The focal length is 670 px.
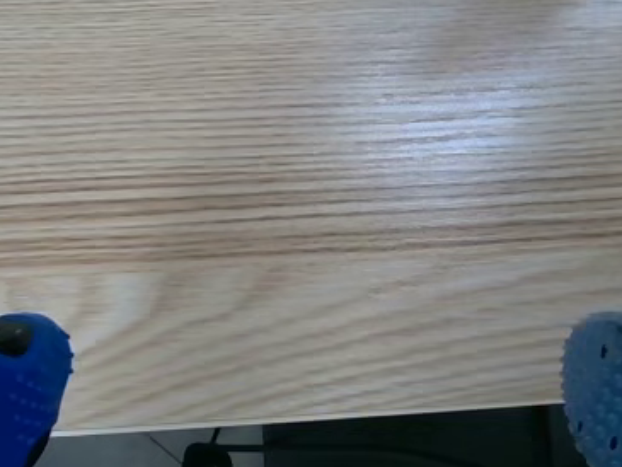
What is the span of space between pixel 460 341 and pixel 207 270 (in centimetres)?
5.9

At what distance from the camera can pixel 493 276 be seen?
155mm

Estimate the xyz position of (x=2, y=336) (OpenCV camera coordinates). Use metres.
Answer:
(-0.046, 0.015, 0.096)

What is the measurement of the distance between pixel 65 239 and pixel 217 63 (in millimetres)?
53

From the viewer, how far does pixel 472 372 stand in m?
0.150

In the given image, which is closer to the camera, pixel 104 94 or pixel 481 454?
pixel 104 94

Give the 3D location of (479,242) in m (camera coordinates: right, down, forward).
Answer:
(0.038, 0.002, 0.157)

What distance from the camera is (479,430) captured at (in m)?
0.371

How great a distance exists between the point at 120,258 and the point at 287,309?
39mm

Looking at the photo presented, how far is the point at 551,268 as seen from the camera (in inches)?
6.19

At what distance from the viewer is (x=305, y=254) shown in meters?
0.151

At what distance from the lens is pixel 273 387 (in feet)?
0.471

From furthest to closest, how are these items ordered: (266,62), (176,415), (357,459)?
(357,459)
(266,62)
(176,415)

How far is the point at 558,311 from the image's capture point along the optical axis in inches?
6.11

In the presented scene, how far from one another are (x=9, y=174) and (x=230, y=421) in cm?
7.4

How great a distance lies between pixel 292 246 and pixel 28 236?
0.192 ft

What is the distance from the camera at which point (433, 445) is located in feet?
1.200

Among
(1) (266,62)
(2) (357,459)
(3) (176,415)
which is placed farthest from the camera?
(2) (357,459)

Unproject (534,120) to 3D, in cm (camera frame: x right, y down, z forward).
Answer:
(5.2, -2.6, 16.5)

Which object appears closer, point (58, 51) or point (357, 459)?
point (58, 51)

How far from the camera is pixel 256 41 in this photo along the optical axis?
0.528ft

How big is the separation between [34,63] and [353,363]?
0.325ft

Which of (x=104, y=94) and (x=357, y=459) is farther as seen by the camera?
(x=357, y=459)
